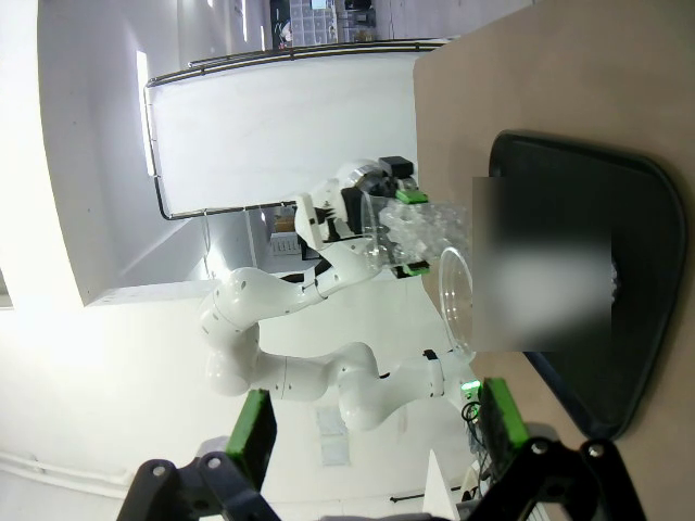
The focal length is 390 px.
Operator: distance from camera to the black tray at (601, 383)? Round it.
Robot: 31 cm.
